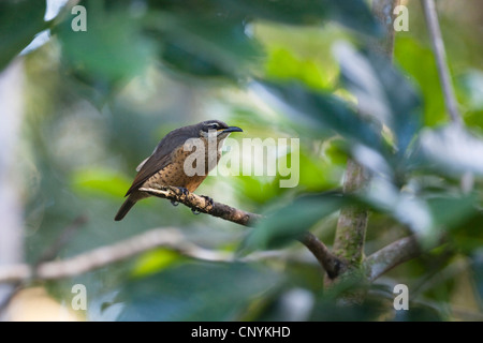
Could you tell me the width of the bird located at column 176, row 159? Round it.

approx. 8 centimetres

How far is the green leaf located at column 194, row 292 from where the picture was taken? Round it.

approx. 87 centimetres

